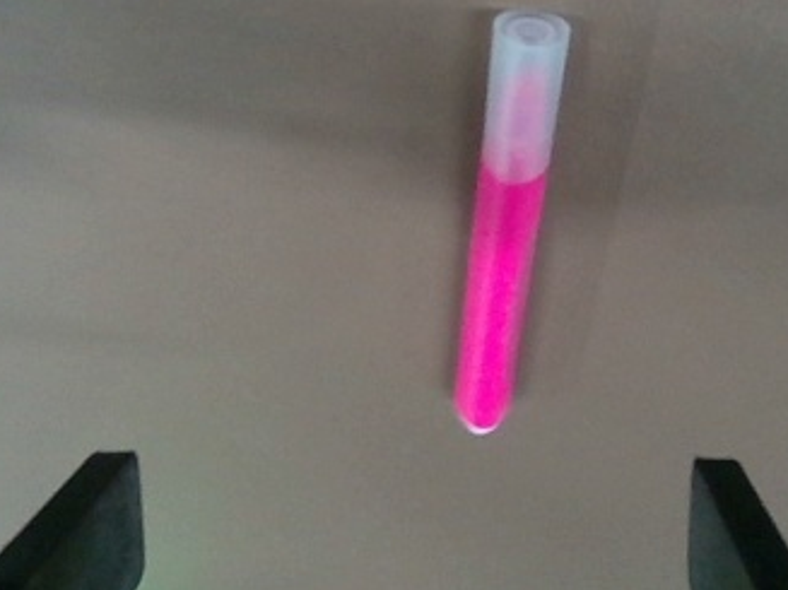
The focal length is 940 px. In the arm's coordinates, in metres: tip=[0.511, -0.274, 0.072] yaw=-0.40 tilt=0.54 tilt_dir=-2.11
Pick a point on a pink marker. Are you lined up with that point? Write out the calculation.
Pink marker: at (504, 263)
Spot straight below the gripper: (455, 228)
Offset right in the picture ≈ 0.013 m
Offset up in the picture ≈ -0.002 m
Picture right, in the arm's axes = (cos(yaw), sin(yaw)) = (cos(-0.40), sin(-0.40)) = (0.921, -0.389)
Picture up, in the arm's axes = (-sin(yaw), cos(yaw)) = (0.389, 0.921)
Move = offset right · picture right + offset up · picture up = 0.013 · (0.921, -0.389) + (-0.002) · (0.389, 0.921) = (0.011, -0.007) m
Goal = tip + move = (0.511, -0.274) + (0.011, -0.007) = (0.522, -0.281) m
Length of the move = √(0.011² + (-0.007)²) = 0.013 m
Lined up (within 0.02 m)? 0.013 < 0.02, so yes
